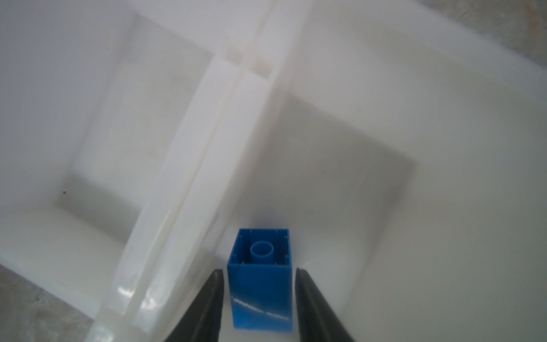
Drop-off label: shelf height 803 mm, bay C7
Looking at this photo, what's the depth of the blue brick seen at (260, 284)?
Answer:
95 millimeters
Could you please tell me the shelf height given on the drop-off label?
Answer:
803 mm
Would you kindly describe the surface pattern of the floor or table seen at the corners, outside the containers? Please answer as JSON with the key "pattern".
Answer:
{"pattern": "mottled"}
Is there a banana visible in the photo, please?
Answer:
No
How far from the camera would you say the surface at (193, 47) is?
Answer:
134 millimeters
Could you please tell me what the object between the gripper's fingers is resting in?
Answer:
A whitish plastic bin
How far away from the viewer does the surface at (374, 280) sit?
Answer:
123 millimeters
Give the depth of the surface at (271, 205) relative to the camera.
Answer:
134 millimeters
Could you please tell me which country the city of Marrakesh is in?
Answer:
Morocco
